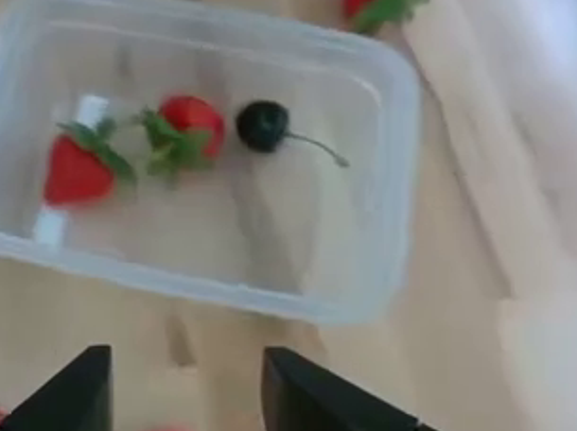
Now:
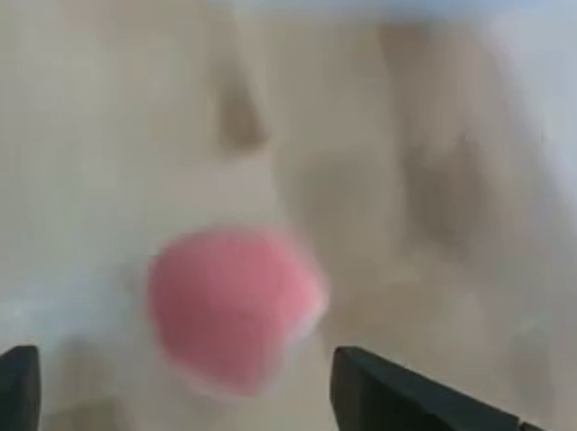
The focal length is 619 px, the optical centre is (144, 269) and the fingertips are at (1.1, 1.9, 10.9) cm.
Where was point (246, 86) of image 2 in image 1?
[185, 331]
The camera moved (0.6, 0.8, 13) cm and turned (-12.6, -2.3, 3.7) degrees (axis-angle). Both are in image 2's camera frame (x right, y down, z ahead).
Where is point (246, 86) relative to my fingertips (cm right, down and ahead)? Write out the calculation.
Same point in image 1: (185, 331)
Lens distortion: small
With the camera's turn undone = (185, 331) rotated by (12.6, 2.3, -3.7) degrees = (210, 191)
Disparity in y = 191 - 86 = 105 px
Pixels from centre = 191 - 269 = -78 px
Depth = (focal length * move down - pixels from centre * move ahead) / disparity = (619 * 0.8 - (-78) * 13) / 105 = (495.2 - (-1014)) / 105 = 1509.2 / 105 = 14.4 cm
Right of the camera = (x - centre x) * depth / focal length = (246 - 144) * 14.4 / 619 = 2.4 cm
Down from the camera = (y - centre y) * depth / focal length = (86 - 269) * 14.4 / 619 = -4.3 cm
Offset = (right, down, depth) - fingertips = (2.4, -4.3, 14.4) - (1.1, 1.9, 10.9) = (1.3, -6.2, 3.5) cm
Is that point where the fingertips would close? no
